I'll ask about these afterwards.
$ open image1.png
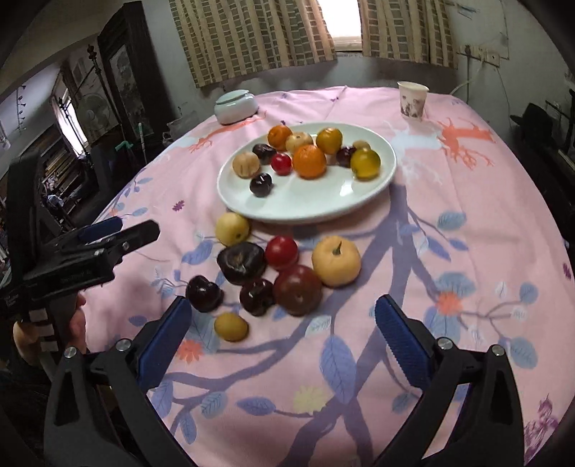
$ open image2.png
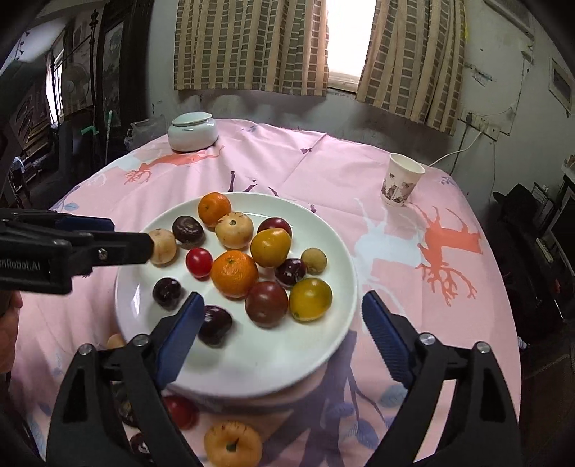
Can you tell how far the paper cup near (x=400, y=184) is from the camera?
349 millimetres
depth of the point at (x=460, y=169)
837 millimetres
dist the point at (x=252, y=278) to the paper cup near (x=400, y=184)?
302 millimetres
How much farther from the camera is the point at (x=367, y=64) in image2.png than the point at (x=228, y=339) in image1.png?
506 millimetres
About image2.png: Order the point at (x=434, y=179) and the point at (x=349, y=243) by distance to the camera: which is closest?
the point at (x=349, y=243)
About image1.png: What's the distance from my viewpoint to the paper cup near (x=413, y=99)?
357 millimetres
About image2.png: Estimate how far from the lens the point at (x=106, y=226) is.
147 millimetres
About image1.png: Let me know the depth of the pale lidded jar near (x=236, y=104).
564 millimetres
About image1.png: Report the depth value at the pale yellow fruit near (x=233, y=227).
240 millimetres
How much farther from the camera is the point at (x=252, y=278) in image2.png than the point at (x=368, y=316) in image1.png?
37 millimetres
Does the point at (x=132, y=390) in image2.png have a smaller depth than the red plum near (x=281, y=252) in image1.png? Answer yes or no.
yes
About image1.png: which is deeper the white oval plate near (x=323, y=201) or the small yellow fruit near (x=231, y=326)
the white oval plate
